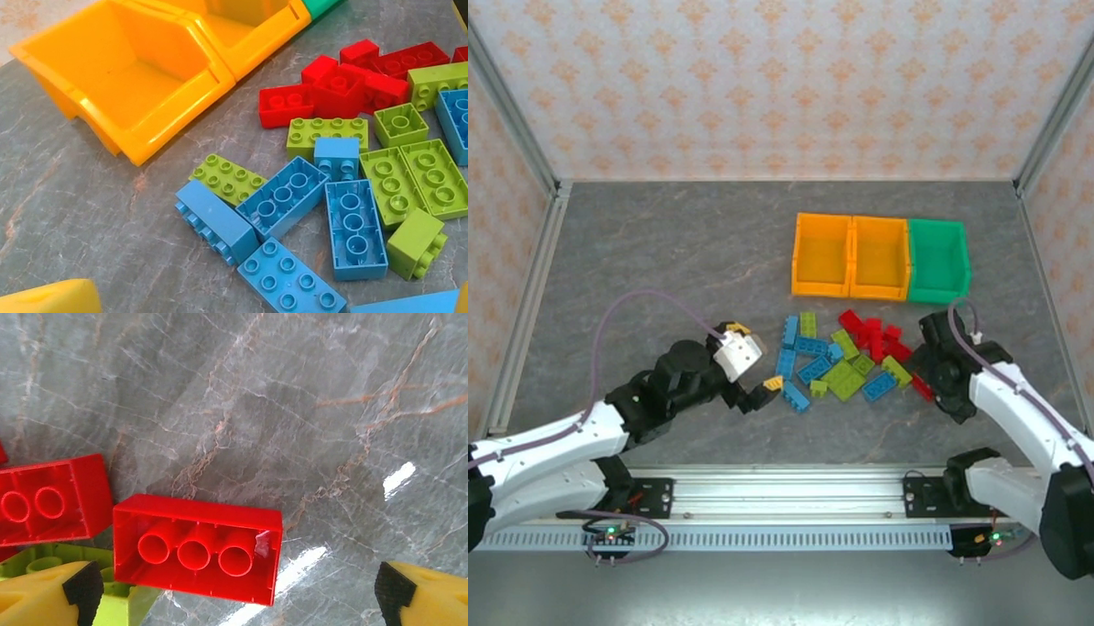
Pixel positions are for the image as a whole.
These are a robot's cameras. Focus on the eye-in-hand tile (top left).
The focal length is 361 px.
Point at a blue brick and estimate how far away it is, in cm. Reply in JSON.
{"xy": [290, 289], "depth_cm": 21.4}
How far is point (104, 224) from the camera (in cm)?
28.9
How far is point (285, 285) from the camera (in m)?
0.217
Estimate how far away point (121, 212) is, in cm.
29.5
